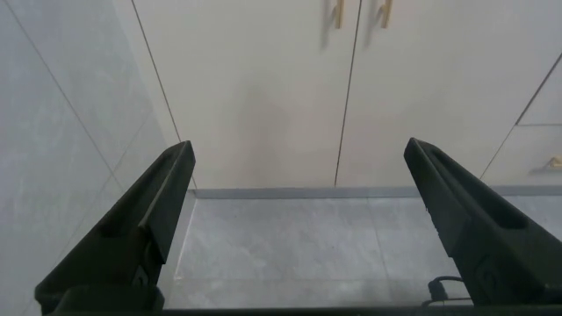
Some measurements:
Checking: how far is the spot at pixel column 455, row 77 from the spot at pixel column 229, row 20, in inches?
Approximately 18.6 inches
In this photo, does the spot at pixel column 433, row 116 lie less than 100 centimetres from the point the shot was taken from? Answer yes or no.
Yes
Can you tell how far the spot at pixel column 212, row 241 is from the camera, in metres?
Approximately 0.837 metres
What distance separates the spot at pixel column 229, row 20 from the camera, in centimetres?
Approximately 51.4 centimetres
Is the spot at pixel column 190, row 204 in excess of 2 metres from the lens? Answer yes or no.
No
